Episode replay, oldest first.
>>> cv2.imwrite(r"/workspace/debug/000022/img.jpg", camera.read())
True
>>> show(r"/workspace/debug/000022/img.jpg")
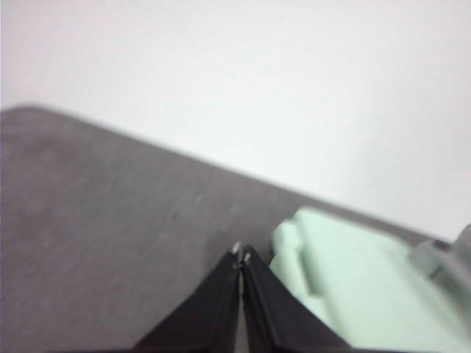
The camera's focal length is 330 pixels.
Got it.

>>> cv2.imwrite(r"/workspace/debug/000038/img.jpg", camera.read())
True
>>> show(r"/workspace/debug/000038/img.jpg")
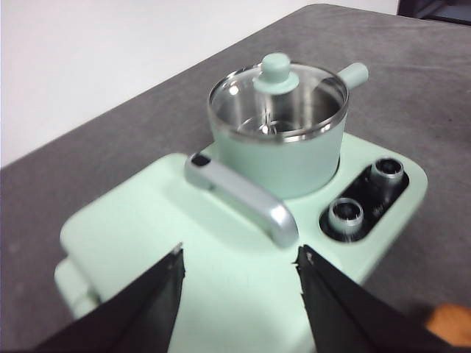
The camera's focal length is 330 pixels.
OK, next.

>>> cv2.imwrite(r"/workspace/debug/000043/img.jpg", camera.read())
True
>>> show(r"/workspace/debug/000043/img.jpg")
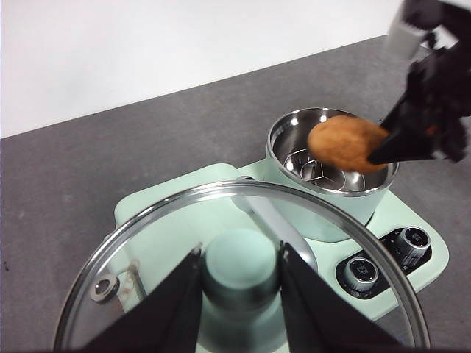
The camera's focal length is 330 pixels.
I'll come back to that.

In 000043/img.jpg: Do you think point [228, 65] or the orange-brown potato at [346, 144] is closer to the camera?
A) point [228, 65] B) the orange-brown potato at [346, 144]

B)

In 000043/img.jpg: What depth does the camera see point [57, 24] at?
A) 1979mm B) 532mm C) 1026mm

B)

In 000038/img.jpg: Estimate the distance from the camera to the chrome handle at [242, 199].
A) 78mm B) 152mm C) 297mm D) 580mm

C)

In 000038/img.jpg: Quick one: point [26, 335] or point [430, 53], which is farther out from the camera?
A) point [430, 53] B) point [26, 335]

A)

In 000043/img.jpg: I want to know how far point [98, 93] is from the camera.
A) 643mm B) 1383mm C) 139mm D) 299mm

A)

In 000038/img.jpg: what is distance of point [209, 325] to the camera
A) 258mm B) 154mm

A)

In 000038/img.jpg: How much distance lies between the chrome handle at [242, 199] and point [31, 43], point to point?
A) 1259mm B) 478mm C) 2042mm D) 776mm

B)

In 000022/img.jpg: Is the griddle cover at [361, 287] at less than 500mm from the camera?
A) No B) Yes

B)

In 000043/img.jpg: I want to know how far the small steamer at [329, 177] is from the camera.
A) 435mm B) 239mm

A)

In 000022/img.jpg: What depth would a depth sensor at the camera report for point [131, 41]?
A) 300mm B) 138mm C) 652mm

C)

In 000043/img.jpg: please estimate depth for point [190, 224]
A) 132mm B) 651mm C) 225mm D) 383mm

D)

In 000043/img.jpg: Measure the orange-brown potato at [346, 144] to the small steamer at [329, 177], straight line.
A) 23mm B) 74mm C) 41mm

B)

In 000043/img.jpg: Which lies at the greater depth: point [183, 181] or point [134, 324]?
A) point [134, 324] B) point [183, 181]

B)

